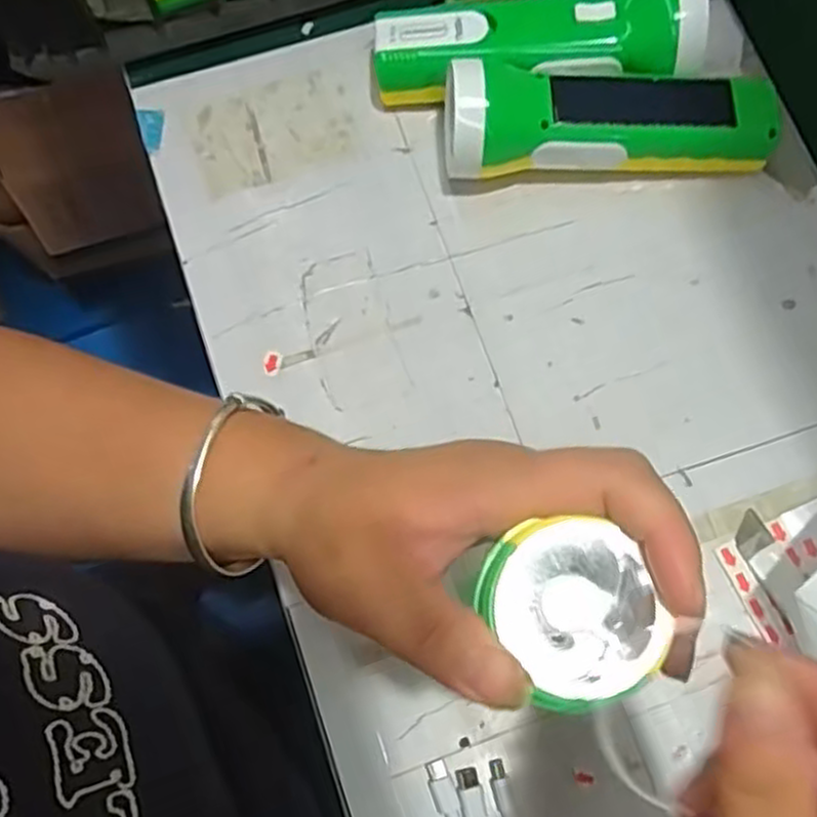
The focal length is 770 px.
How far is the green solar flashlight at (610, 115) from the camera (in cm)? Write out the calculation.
Edges: (443, 121), (780, 121)
True size: about 16.9 cm
Apparent size = 780 - 443 = 337 px
Depth = focal length * true size / apparent size = 770 * 16.9 / 337 = 38.6 cm
